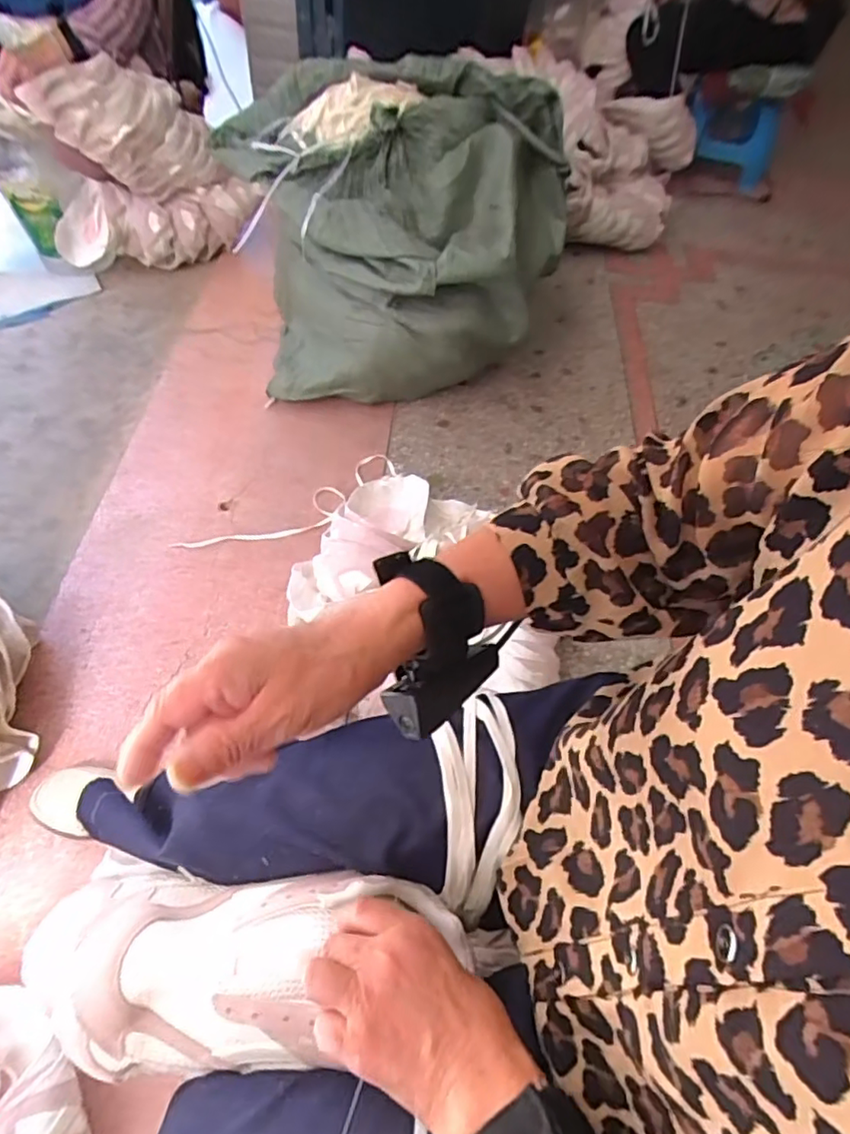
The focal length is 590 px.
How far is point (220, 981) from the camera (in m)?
0.35
